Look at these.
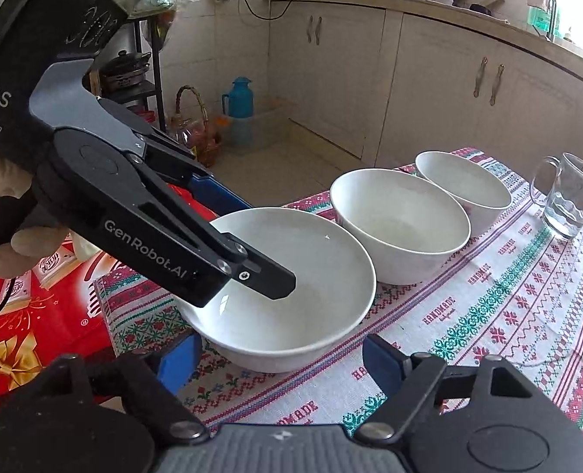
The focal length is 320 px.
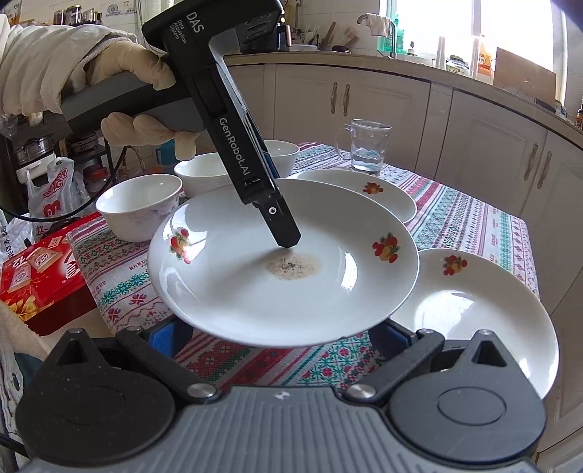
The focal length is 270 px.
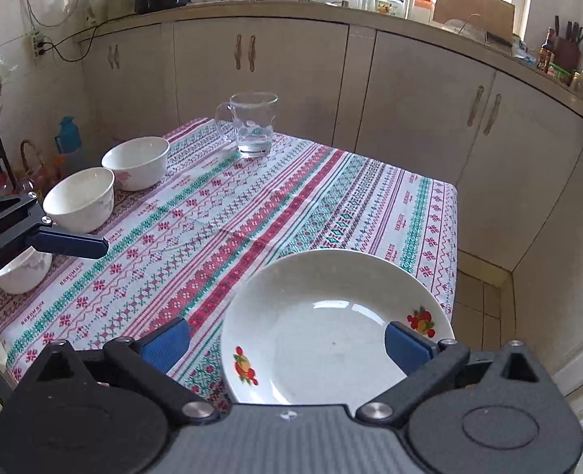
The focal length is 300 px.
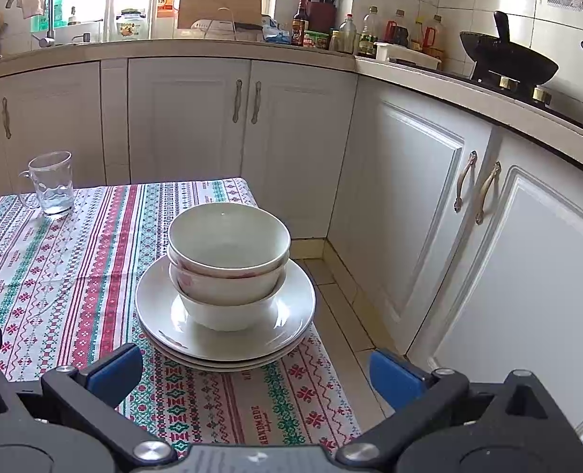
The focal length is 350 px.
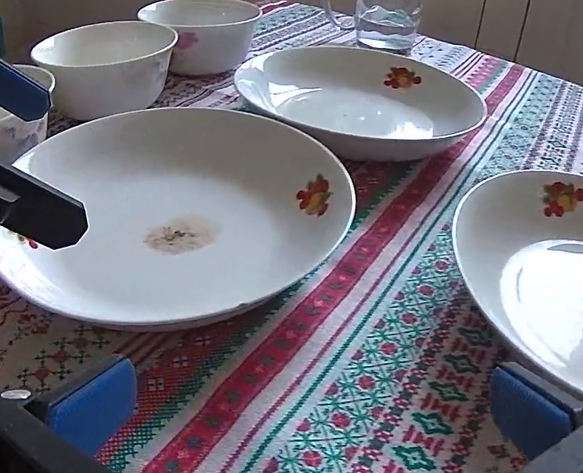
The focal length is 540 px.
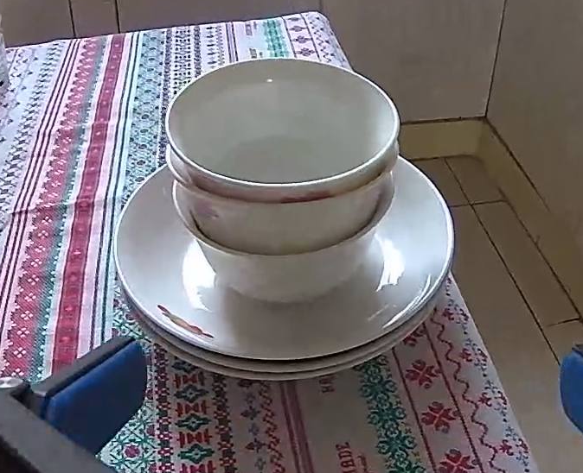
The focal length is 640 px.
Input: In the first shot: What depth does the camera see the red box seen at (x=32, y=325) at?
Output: around 30.8 cm
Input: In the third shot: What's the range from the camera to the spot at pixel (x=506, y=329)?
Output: around 85.0 cm
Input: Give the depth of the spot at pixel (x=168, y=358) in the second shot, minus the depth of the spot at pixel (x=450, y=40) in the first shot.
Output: -75.1 cm
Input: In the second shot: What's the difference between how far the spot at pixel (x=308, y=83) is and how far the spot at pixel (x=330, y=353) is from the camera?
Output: around 87.2 cm
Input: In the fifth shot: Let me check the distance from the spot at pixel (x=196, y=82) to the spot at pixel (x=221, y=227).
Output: around 21.5 cm
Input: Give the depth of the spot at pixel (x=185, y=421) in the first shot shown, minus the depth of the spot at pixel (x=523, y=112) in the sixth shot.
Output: -113.6 cm
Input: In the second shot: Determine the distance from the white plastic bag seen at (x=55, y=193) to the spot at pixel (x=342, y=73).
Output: around 136.5 cm
